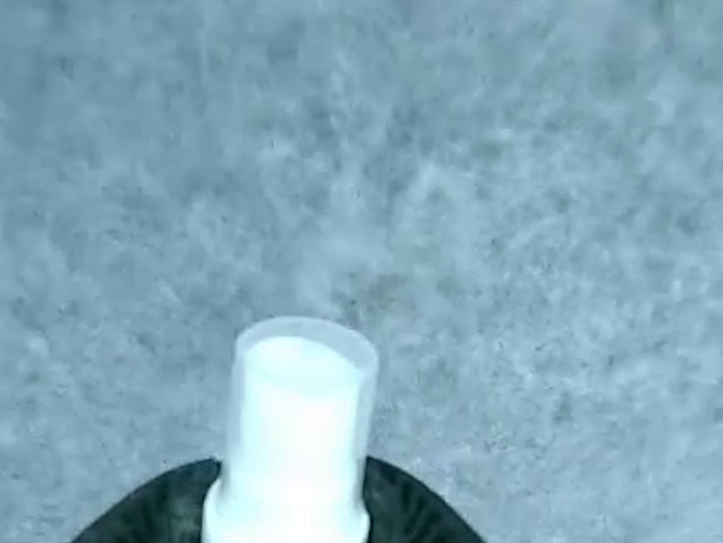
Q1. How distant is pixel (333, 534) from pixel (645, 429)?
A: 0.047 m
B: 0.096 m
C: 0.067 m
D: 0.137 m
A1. D

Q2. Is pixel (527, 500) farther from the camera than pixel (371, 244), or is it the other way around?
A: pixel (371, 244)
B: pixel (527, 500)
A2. B

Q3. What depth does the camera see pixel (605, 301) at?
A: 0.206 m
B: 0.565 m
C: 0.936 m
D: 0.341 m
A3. A

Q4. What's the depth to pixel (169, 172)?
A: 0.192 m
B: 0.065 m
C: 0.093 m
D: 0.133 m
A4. A

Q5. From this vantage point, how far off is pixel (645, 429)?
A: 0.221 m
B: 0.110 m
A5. A

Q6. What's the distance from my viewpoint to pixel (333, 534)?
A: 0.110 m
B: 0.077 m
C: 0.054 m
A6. A

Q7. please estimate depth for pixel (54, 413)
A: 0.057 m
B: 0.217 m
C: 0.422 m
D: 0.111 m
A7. B

